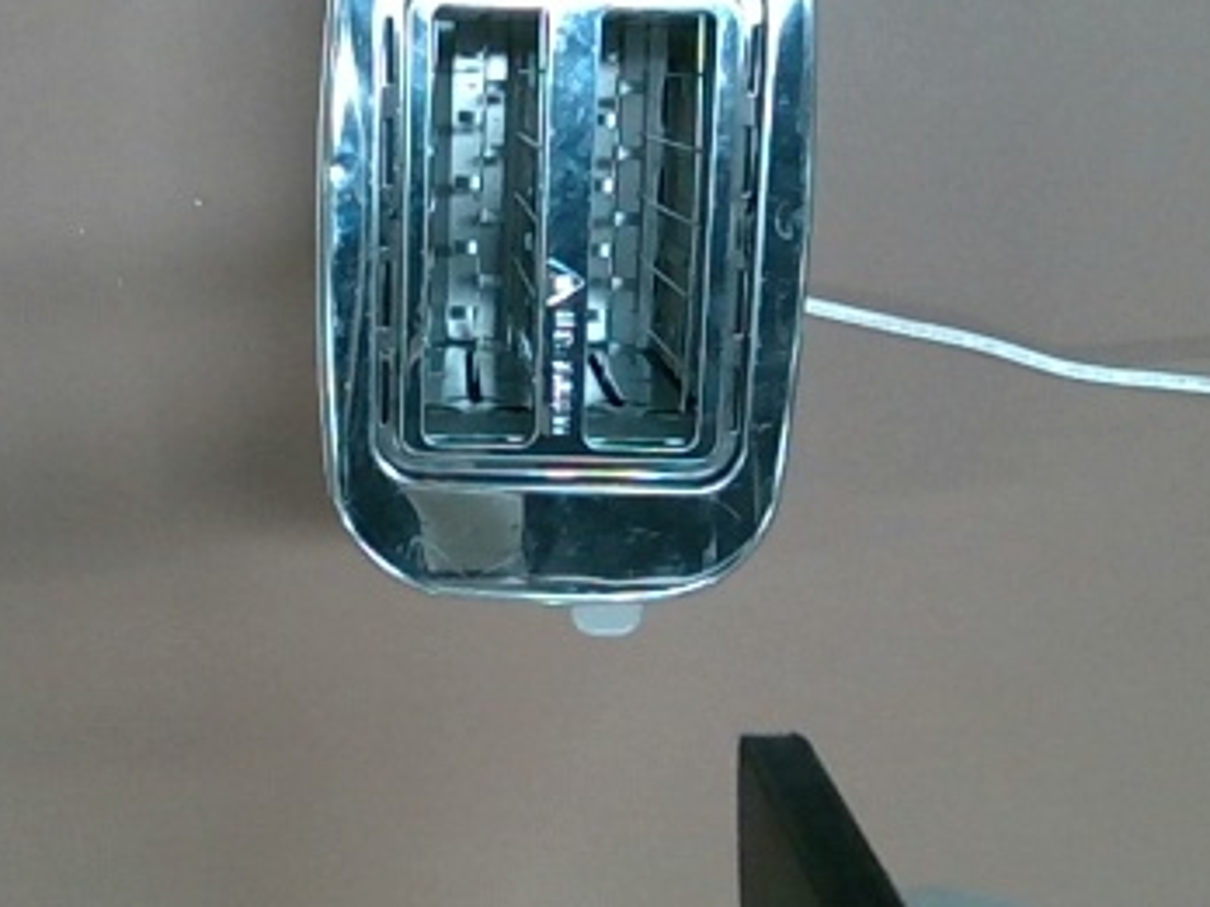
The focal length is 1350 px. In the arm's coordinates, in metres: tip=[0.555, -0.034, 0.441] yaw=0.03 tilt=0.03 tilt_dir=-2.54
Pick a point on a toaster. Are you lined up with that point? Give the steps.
Toaster: at (568, 255)
Spot straight below the gripper: (415, 343)
Gap right in the image ≈ 0.048 m
Gap up in the image ≈ 0.029 m
Image right, in the arm's axes = (cos(yaw), sin(yaw)) = (cos(0.03), sin(0.03)) = (1.000, 0.030)
Image up, in the arm's axes = (-sin(yaw), cos(yaw)) = (-0.030, 1.000)
Move = gap right × image right + gap up × image up = 0.048 × (1.000, 0.030) + 0.029 × (-0.030, 1.000) = (0.047, 0.030) m
Goal = tip + move = (0.555, -0.034) + (0.047, 0.030) = (0.602, -0.004) m
Length of the move = √(0.047² + 0.030²) = 0.056 m
Lined up (within 0.02 m)? 0.056 ≥ 0.02, so no
